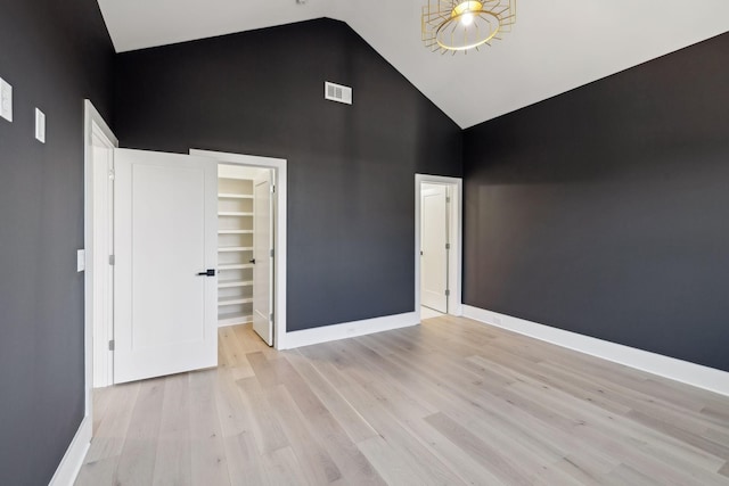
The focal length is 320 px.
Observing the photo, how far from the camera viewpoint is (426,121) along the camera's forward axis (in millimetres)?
4750

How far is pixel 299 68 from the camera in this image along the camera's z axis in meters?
3.79

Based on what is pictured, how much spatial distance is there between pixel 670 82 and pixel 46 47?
4.62m

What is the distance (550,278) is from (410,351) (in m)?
1.96

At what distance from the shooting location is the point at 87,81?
215 cm

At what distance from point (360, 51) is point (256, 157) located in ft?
6.65

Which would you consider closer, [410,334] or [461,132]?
[410,334]

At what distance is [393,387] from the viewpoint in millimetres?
2840

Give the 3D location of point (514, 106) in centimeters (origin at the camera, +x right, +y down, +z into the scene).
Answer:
(199, -181, 428)

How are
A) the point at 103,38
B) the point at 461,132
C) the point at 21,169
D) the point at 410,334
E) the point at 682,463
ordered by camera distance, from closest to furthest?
the point at 21,169, the point at 682,463, the point at 103,38, the point at 410,334, the point at 461,132

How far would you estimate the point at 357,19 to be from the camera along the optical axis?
155 inches

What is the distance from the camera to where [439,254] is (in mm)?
5312

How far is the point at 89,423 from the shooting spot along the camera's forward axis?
83.4 inches

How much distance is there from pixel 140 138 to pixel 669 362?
5410mm

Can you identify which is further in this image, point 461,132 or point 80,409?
point 461,132

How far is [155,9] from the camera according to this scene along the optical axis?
261cm

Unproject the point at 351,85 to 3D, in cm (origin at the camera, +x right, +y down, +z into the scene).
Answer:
(-17, -201, 413)

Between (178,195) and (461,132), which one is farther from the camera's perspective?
(461,132)

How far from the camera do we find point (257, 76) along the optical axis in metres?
3.57

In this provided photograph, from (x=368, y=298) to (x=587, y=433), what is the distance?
2624 mm

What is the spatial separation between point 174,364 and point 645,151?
497cm

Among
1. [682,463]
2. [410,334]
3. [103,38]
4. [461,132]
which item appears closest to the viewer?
[682,463]

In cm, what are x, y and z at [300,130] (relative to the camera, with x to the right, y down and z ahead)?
(-76, -133, 381)
